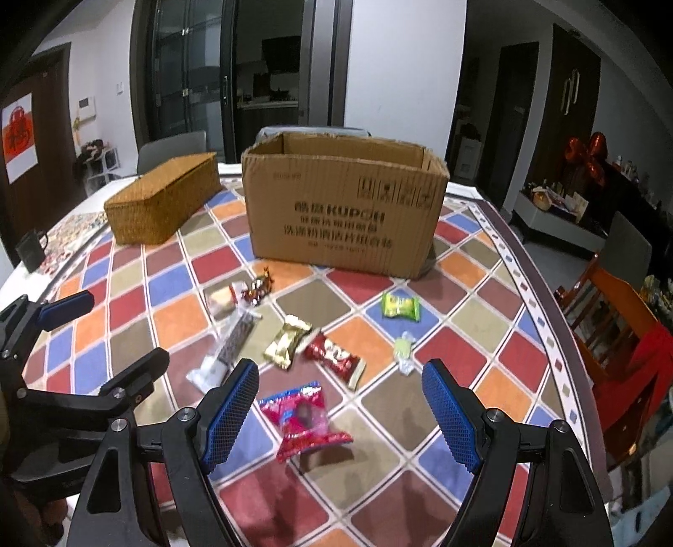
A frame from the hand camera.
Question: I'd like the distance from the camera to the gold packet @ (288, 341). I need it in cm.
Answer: 24.8 centimeters

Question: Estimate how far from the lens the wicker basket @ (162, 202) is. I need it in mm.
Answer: 348 millimeters

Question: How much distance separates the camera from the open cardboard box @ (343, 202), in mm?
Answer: 271 millimeters

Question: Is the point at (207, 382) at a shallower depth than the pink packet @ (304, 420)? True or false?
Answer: false

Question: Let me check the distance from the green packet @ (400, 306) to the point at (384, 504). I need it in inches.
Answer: 8.1 inches

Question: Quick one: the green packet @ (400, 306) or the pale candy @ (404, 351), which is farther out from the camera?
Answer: the green packet

